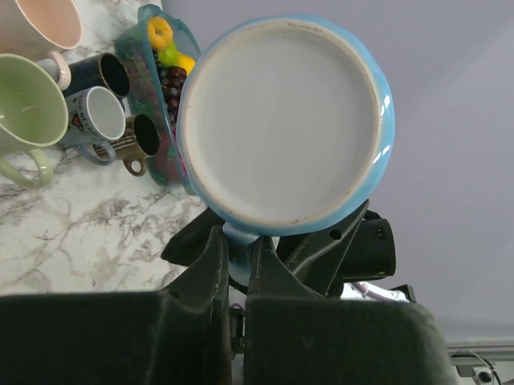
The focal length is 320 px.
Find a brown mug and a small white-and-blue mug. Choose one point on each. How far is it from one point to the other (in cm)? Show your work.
Brown mug: pixel (138, 148), depth: about 46.3 cm
Small white-and-blue mug: pixel (286, 122), depth: about 11.2 cm
Offset in the image plane: about 19.3 cm
Depth offset = 46.3 - 11.2 = 35.1 cm
Straight-line distance = sqrt(offset in the image plane^2 + depth offset^2) = sqrt(19.3^2 + 35.1^2) = 40.1 cm
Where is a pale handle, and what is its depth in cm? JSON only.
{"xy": [65, 74], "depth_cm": 35.8}
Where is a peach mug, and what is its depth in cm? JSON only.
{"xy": [40, 19], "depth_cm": 37.2}
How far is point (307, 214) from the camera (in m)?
0.112
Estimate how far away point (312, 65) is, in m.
0.109
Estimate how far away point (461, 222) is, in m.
0.741
